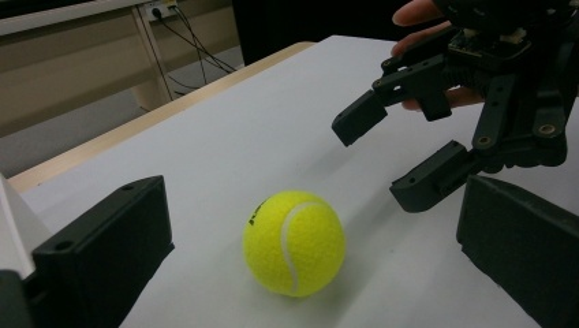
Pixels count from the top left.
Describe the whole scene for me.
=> A yellow-green tennis ball sits on a white tabletop, between the two dark jaws at the edges of the view. Another black gripper reaches in from the upper right, with part of a person's hand behind it. In the background there's a wall outlet with cables hanging down.
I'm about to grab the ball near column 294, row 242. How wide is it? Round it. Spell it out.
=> six centimetres
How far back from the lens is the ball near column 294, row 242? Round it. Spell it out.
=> seventeen centimetres
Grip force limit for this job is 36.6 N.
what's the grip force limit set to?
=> 36.6 N
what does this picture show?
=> A wrist camera view of a tennis ball on a white table, with dark gripper jaws on both sides and a second black gripper at the upper right.
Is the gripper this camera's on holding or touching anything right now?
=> No, its jaws are open and not touching anything.
